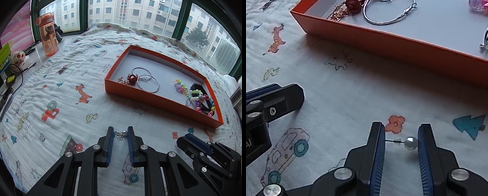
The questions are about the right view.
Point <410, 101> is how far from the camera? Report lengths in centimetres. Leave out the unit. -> 14.6
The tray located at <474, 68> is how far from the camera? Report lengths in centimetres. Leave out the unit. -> 11.7
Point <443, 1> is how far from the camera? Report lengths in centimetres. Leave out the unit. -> 18.2
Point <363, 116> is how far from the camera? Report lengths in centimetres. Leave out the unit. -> 15.3
